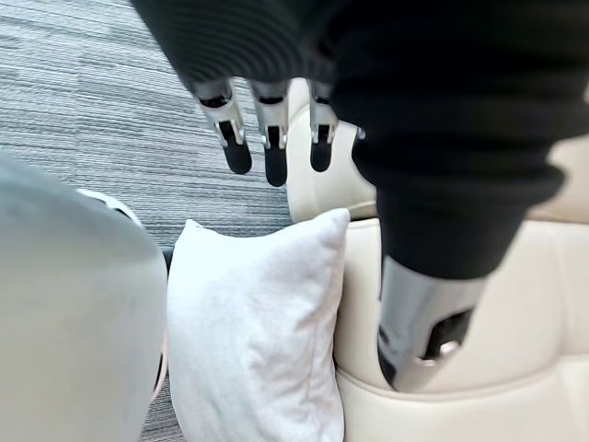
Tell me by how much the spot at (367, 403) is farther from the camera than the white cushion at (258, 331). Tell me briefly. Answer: Something like 2 inches.
